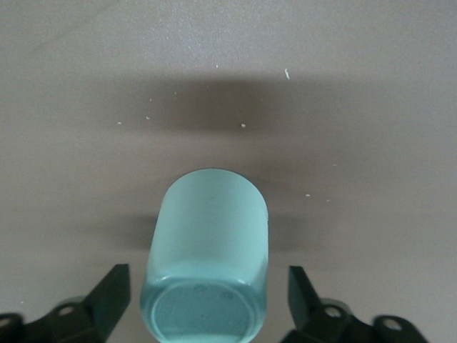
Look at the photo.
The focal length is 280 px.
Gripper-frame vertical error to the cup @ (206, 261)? Roughly 1.2 inches up.
